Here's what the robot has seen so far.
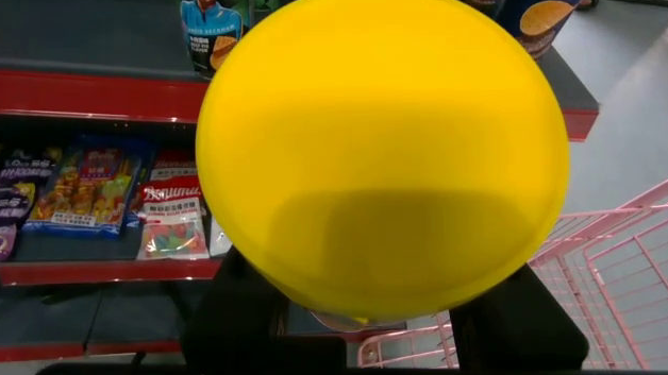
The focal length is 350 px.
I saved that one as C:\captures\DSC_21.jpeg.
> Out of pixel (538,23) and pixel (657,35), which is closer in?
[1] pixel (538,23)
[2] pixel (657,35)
[1] pixel (538,23)
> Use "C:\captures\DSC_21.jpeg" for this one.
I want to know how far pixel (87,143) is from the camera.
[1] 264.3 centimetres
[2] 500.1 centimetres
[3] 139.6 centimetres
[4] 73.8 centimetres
[4] 73.8 centimetres
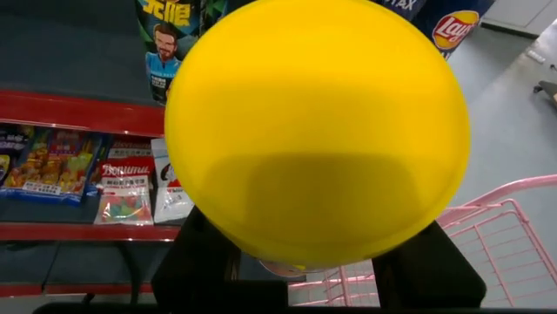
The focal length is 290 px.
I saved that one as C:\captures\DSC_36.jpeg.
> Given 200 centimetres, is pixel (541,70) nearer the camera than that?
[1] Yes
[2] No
[2] No
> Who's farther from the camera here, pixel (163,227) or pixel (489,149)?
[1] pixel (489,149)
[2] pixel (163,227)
[1] pixel (489,149)
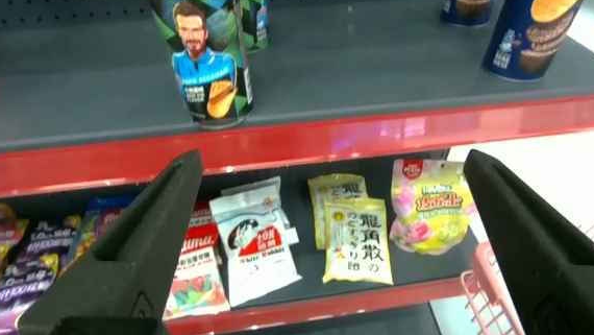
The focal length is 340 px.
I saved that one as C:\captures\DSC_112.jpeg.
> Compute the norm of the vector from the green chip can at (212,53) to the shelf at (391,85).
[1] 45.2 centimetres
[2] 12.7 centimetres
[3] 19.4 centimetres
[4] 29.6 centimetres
[3] 19.4 centimetres
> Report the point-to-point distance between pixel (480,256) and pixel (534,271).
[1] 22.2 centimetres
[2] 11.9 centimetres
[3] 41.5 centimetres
[3] 41.5 centimetres
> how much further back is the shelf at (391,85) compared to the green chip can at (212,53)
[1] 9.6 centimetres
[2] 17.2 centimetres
[1] 9.6 centimetres
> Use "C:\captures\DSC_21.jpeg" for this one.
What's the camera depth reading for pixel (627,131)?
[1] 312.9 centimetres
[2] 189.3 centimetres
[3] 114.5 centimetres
[2] 189.3 centimetres
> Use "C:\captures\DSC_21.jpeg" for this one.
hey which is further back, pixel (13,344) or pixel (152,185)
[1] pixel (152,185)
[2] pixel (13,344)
[2] pixel (13,344)
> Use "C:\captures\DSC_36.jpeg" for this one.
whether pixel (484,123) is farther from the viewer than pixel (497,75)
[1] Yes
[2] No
[2] No
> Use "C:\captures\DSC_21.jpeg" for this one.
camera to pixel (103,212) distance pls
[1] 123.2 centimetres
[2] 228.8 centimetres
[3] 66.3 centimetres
[3] 66.3 centimetres
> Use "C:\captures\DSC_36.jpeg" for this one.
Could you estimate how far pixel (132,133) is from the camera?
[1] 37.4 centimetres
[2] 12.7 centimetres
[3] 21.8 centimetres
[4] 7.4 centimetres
[1] 37.4 centimetres
